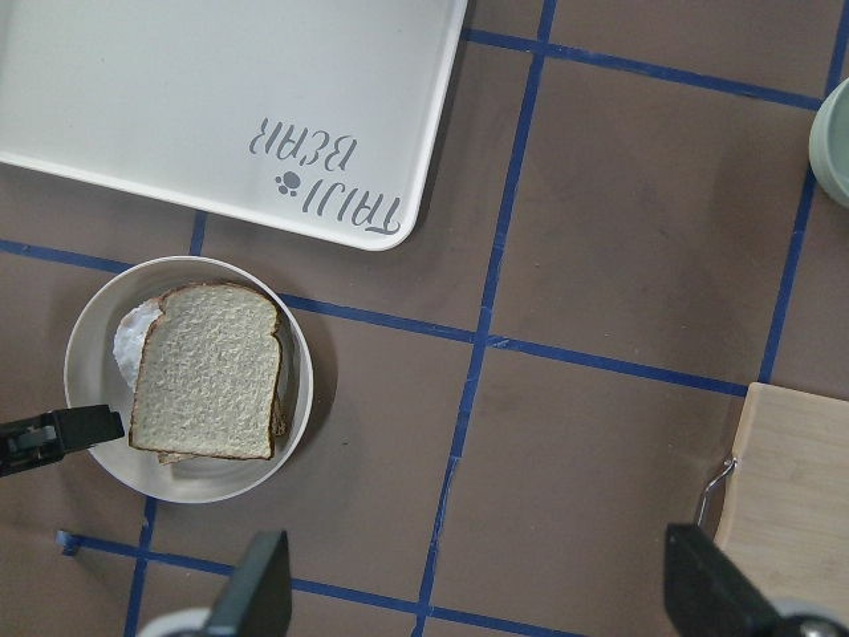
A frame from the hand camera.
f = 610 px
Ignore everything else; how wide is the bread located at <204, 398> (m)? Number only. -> 0.11
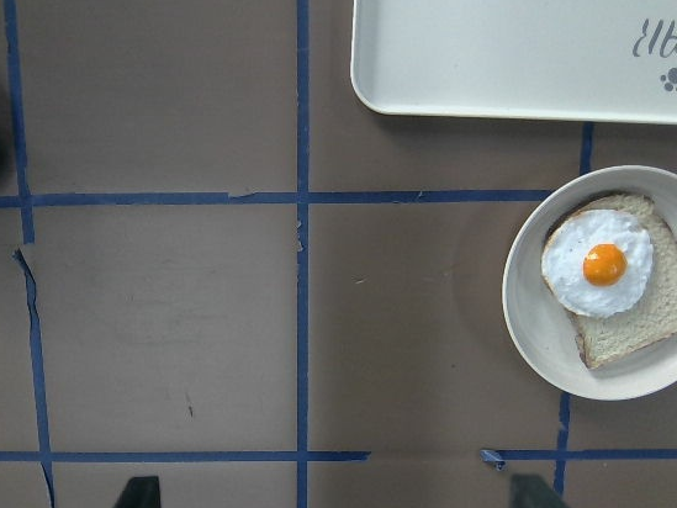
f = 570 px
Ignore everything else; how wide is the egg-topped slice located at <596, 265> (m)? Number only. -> 0.09
